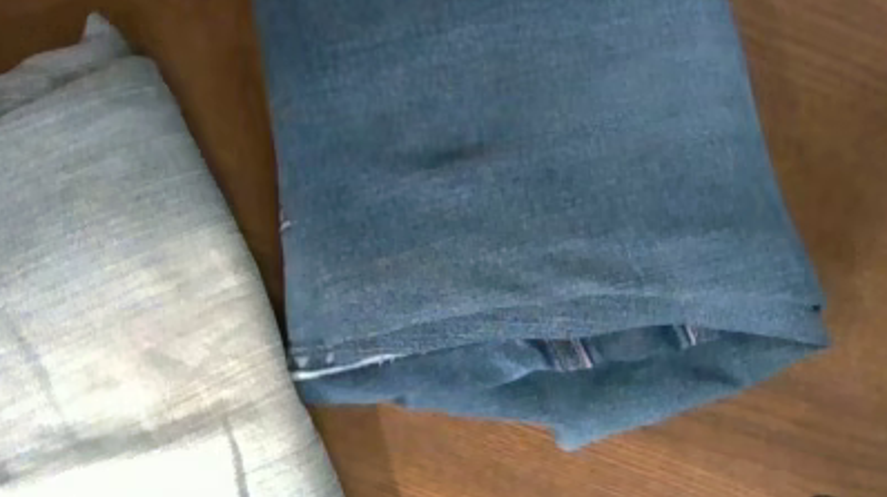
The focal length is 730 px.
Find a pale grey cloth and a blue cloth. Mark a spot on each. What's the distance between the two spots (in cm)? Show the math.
Pale grey cloth: pixel (59, 362), depth ~ 26.5 cm
Blue cloth: pixel (549, 273), depth ~ 24.7 cm
Offset in the image plane ~ 18.1 cm
Depth offset = 26.5 - 24.7 = 1.8 cm
Straight-line distance = sqrt(offset in the image plane**2 + depth offset**2) = sqrt(18.1**2 + 1.8**2) = 18.2 cm
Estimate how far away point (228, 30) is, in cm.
32.9
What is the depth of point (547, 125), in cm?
26.4
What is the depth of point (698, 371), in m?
0.29
